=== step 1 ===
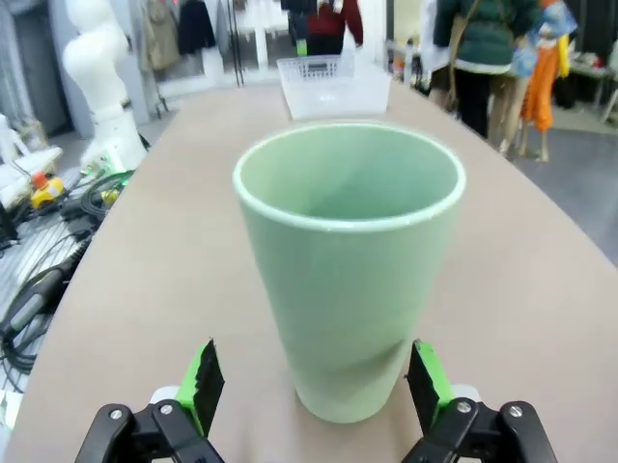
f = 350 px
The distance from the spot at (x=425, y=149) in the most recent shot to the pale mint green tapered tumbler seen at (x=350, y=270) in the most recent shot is 0.07 meters.
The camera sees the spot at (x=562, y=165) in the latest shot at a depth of 2.27 meters.
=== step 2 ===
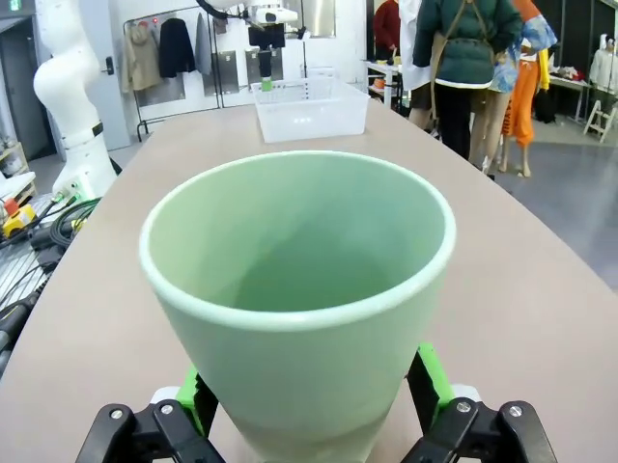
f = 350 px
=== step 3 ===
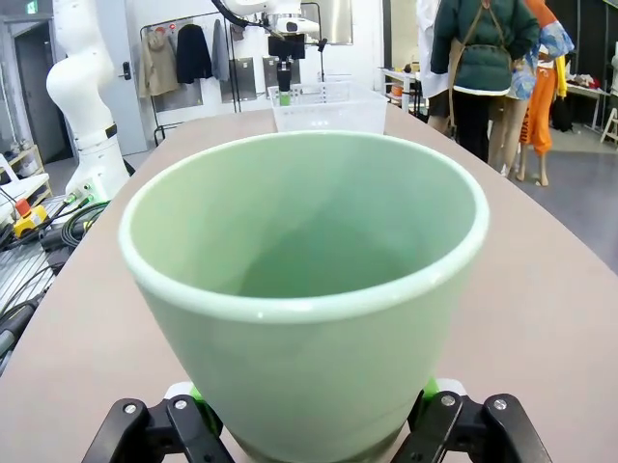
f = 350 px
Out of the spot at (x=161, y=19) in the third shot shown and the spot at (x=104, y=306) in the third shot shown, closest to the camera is the spot at (x=104, y=306) in the third shot shown.
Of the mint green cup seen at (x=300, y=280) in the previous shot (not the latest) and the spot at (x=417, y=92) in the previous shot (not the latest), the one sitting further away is the spot at (x=417, y=92) in the previous shot (not the latest).
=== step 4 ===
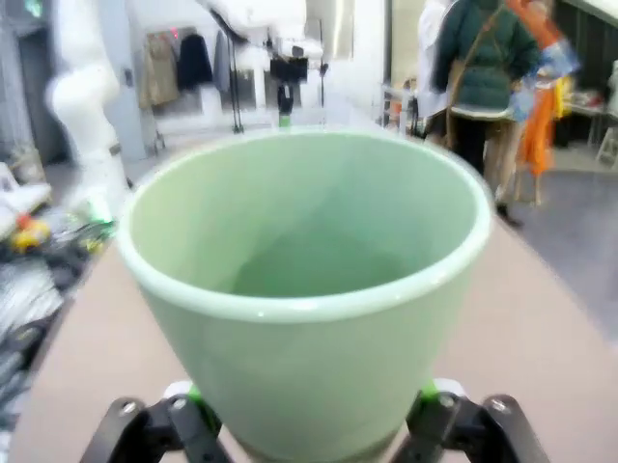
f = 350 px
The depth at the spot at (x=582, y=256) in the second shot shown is 1.57 meters.
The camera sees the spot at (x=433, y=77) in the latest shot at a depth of 1.72 meters.
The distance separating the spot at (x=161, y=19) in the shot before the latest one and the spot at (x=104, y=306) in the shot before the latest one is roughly 3.98 meters.
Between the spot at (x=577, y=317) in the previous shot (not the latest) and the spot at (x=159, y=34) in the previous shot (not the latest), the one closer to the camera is the spot at (x=577, y=317) in the previous shot (not the latest).
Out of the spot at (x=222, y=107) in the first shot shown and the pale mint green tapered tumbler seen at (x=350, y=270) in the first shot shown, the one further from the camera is the spot at (x=222, y=107) in the first shot shown.
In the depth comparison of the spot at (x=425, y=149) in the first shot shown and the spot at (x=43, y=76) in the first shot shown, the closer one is the spot at (x=425, y=149) in the first shot shown.
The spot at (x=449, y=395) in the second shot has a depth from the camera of 0.10 meters.
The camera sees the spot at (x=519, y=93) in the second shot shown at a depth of 2.06 meters.
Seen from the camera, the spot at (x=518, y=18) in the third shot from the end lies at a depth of 1.35 meters.
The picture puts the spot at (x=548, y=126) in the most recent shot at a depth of 2.07 meters.
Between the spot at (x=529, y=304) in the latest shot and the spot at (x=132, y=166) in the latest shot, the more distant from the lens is the spot at (x=132, y=166) in the latest shot.
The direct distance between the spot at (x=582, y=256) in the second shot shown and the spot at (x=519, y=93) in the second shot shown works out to 1.26 meters.
